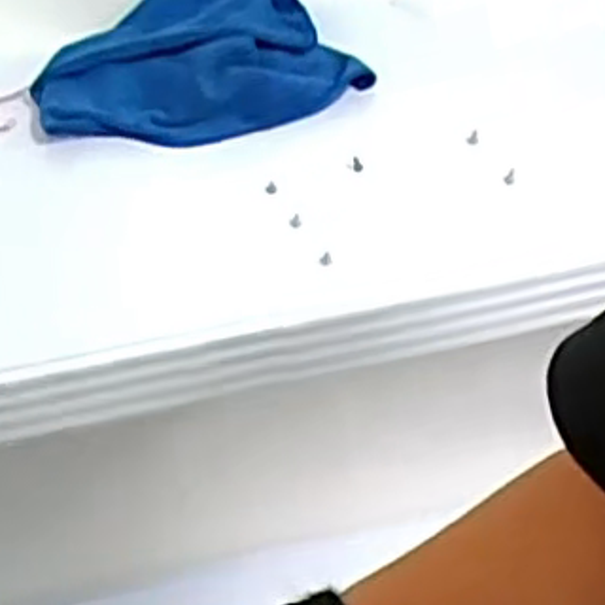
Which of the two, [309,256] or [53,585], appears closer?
[309,256]

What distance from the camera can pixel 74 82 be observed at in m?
0.84

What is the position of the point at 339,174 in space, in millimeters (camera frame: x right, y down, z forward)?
(26, -91, 792)

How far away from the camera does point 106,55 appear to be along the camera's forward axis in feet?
2.78

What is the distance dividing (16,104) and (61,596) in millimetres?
711

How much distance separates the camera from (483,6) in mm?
1053

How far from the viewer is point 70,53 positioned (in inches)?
33.90

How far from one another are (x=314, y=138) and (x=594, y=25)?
10.42 inches

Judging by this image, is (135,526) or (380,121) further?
(135,526)

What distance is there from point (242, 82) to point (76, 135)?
13.2 centimetres

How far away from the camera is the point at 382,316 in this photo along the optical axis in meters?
0.69

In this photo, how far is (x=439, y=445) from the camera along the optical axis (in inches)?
52.10

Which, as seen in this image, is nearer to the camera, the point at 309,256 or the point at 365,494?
the point at 309,256

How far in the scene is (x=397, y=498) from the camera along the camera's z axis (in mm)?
1365

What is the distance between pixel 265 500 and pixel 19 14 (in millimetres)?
656

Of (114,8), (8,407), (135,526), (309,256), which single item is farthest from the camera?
(135,526)

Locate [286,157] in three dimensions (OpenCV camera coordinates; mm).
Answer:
(-11, -104, 796)

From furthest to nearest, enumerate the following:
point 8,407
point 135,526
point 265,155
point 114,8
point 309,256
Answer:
1. point 135,526
2. point 114,8
3. point 265,155
4. point 309,256
5. point 8,407

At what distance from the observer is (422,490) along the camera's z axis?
4.471 feet

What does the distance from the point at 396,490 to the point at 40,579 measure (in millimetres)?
437

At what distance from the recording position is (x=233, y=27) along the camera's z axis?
2.762 ft

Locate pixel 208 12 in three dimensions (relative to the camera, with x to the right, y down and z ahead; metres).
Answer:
(-0.073, -0.229, 0.863)

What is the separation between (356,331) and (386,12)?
0.43m
